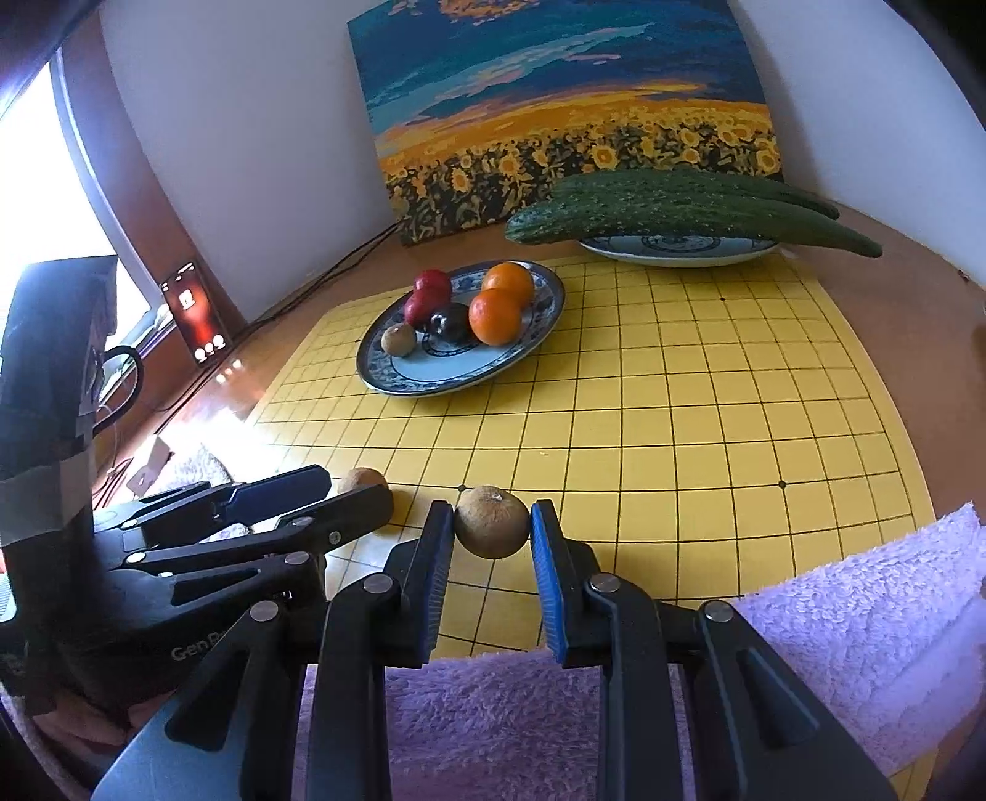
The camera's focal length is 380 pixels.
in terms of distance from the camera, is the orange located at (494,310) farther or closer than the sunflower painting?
Closer
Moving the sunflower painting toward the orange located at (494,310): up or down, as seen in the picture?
Down
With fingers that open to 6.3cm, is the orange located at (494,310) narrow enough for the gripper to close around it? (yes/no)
Yes
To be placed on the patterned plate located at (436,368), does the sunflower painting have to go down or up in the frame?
Down
